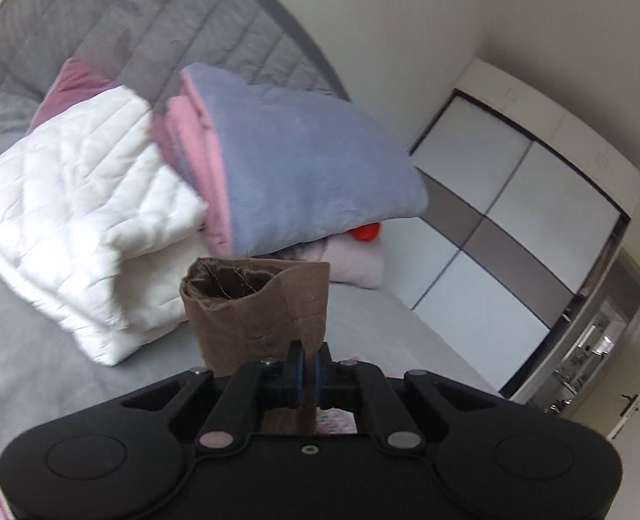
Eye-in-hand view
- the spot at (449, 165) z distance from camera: 7 ft.
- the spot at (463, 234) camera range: 6 ft.
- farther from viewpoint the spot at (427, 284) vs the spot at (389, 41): The spot at (427, 284).
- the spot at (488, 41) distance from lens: 6 ft.
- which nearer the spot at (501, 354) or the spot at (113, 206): The spot at (113, 206).
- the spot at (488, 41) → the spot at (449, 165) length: 4 ft.
